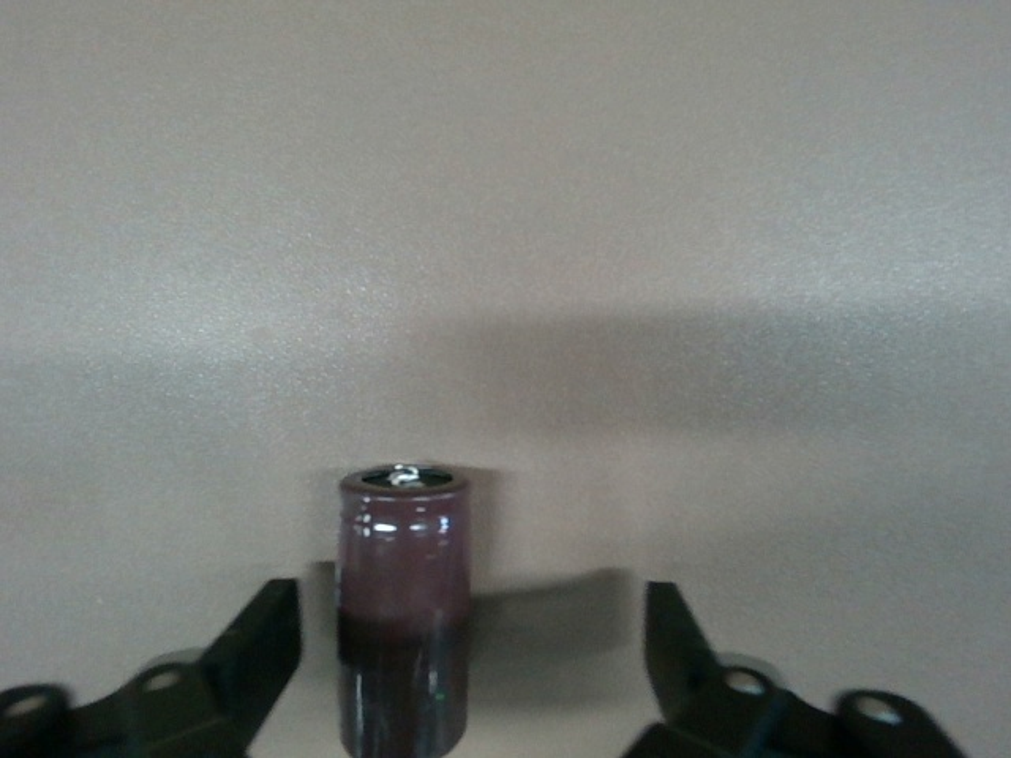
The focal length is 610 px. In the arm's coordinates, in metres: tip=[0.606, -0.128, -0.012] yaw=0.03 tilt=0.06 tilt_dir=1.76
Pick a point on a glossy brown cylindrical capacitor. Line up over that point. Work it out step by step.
Glossy brown cylindrical capacitor: pixel (405, 517)
Spot straight below the gripper: (472, 617)
Gap right in the image ≈ -0.011 m
Gap up in the image ≈ 0.035 m
Image right, in the arm's axes = (cos(yaw), sin(yaw)) = (cos(0.03), sin(0.03)) = (1.000, 0.030)
Image up, in the arm's axes = (-sin(yaw), cos(yaw)) = (-0.030, 1.000)
Move = gap right × image right + gap up × image up = -0.011 × (1.000, 0.030) + 0.035 × (-0.030, 1.000) = (-0.012, 0.035) m
New position = tip + move = (0.606, -0.128) + (-0.012, 0.035) = (0.594, -0.093) m
Distance to move = √((-0.012)² + 0.035²) = 0.037 m
Already lined up (within 0.02 m)? 0.037 ≥ 0.02, so no
